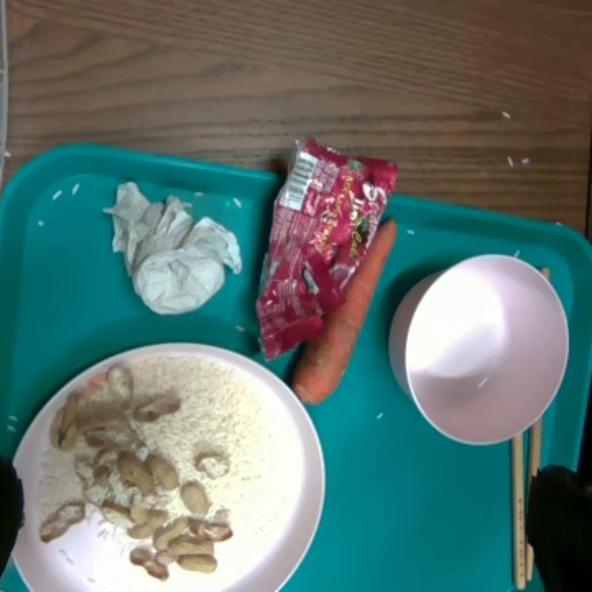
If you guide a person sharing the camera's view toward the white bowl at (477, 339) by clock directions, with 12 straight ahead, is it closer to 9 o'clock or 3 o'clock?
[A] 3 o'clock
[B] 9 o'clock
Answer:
[A] 3 o'clock
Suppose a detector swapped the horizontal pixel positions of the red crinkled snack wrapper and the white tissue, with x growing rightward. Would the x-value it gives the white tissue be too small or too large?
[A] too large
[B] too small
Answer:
[A] too large
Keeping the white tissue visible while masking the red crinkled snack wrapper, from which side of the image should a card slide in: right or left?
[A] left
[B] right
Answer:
[B] right
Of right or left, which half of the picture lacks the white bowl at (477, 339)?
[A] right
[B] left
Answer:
[B] left
